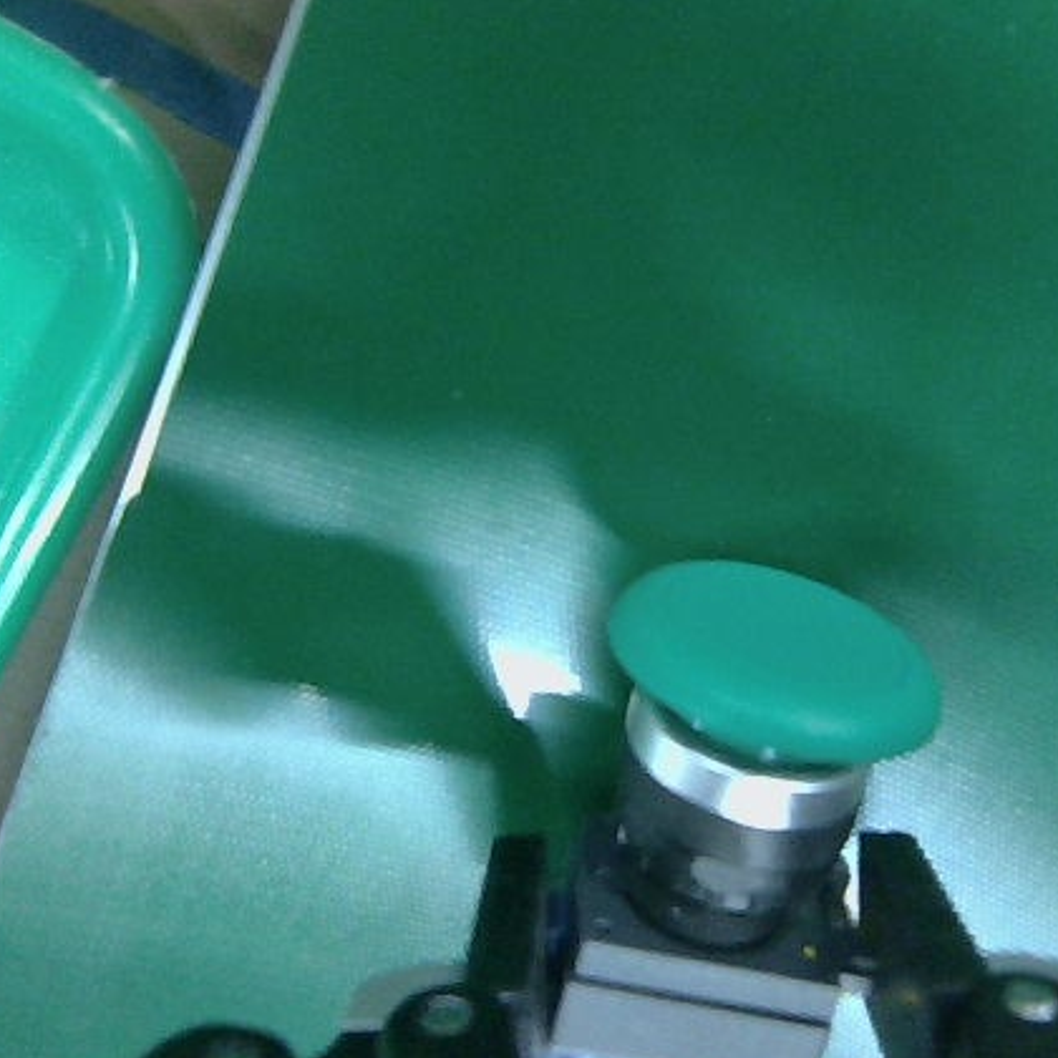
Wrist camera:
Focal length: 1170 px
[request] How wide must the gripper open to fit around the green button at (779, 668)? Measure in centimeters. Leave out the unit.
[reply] 3.7
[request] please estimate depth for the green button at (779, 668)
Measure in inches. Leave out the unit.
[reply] 5.1
